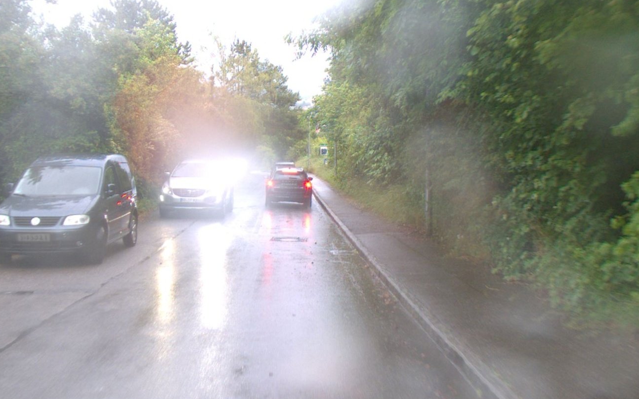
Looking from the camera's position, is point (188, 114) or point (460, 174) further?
point (188, 114)

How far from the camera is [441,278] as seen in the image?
10.5m

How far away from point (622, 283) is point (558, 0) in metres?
2.75

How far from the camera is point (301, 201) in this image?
29164 millimetres

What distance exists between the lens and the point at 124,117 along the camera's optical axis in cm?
2098

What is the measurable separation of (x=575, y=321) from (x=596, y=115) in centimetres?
285

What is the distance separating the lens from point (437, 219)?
16245mm

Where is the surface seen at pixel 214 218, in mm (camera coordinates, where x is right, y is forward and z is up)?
(-3083, 23317, -526)

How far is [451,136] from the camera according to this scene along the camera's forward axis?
44.0 feet

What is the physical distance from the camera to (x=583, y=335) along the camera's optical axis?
6.76m

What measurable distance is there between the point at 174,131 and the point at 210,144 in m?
12.4

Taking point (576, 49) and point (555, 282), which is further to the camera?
point (555, 282)

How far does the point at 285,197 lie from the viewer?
28.9m

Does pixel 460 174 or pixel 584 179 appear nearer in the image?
pixel 584 179

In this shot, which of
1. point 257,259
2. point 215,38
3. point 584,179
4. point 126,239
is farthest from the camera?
point 215,38

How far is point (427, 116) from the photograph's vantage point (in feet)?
47.1

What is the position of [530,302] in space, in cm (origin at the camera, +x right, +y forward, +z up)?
(225, 855, -104)

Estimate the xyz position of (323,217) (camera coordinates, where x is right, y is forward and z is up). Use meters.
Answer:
(0.12, 26.37, -0.55)

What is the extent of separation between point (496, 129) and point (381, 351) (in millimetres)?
4607

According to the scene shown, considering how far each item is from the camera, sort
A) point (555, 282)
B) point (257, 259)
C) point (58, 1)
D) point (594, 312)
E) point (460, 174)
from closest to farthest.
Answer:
point (594, 312) → point (555, 282) → point (460, 174) → point (257, 259) → point (58, 1)

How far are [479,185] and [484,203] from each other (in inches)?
11.7

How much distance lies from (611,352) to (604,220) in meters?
2.48

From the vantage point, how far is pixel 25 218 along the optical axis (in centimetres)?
1263
